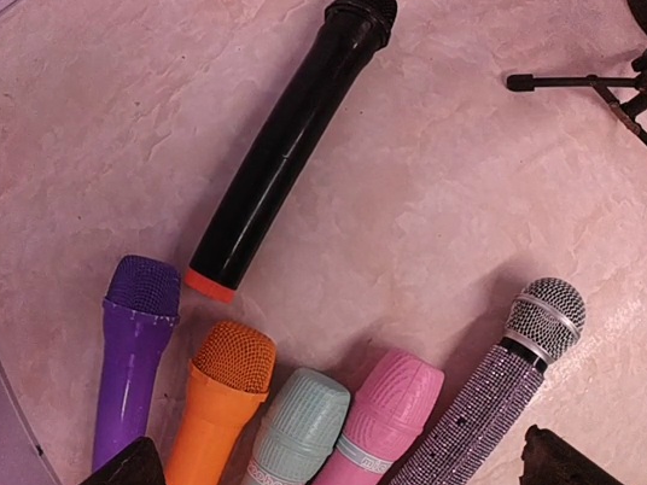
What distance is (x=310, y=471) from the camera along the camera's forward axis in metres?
0.219

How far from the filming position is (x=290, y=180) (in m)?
0.258

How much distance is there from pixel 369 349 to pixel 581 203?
19.5 cm

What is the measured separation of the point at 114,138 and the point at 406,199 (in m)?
0.218

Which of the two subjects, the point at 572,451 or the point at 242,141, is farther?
the point at 242,141

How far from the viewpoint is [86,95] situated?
11.56 inches

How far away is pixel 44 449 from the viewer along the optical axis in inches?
9.78

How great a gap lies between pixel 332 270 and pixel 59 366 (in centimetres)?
21.0

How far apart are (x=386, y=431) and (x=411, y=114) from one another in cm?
21.2

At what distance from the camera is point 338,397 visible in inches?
8.82

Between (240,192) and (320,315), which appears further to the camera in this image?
(320,315)

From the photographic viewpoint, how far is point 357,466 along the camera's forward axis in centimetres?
21.9

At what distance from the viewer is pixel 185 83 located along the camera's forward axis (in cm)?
29.5

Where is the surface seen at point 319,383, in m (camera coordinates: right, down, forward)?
(-0.003, 0.077, 0.225)

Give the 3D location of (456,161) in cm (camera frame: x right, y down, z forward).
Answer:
(9.4, -5.8, 28.7)

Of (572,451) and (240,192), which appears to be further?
(240,192)

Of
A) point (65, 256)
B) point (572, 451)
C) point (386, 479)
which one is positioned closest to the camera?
point (572, 451)

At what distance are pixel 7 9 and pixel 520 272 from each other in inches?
21.24

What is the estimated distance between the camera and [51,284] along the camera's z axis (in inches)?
10.59

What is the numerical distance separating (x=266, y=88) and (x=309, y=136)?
6.8cm

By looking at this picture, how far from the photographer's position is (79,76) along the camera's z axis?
0.974 ft

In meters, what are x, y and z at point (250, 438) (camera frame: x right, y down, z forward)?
(-0.048, 0.127, 0.255)

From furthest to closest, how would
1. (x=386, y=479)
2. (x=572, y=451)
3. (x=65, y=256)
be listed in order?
1. (x=65, y=256)
2. (x=386, y=479)
3. (x=572, y=451)
